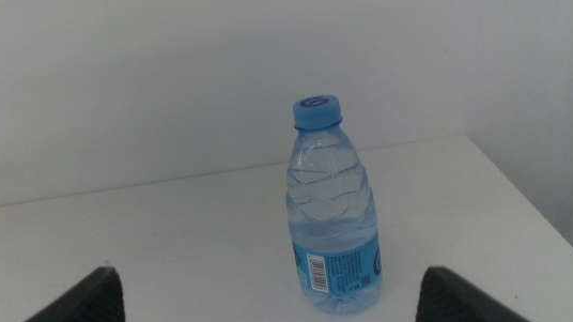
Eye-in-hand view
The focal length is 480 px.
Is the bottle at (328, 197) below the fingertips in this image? No.
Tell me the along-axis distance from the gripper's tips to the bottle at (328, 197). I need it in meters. 0.203 m.
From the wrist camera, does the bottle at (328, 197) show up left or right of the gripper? Right.
